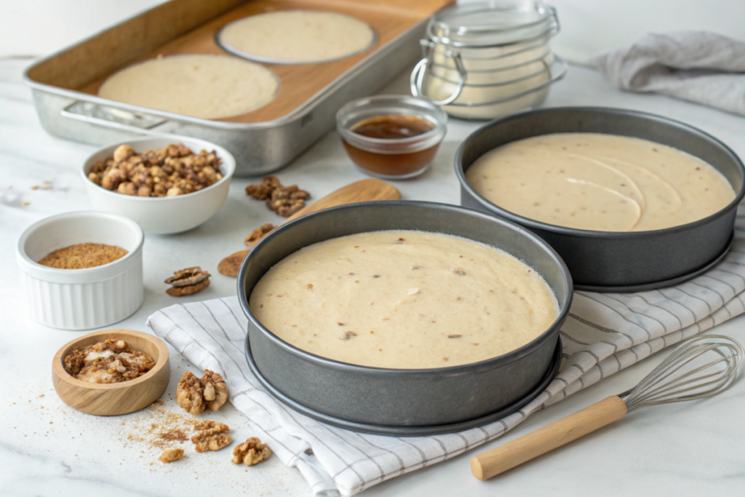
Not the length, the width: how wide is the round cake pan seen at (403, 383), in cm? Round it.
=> 21 centimetres.
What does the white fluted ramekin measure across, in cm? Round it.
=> 9 centimetres.
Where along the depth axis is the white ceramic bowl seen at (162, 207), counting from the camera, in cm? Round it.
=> 91 centimetres.
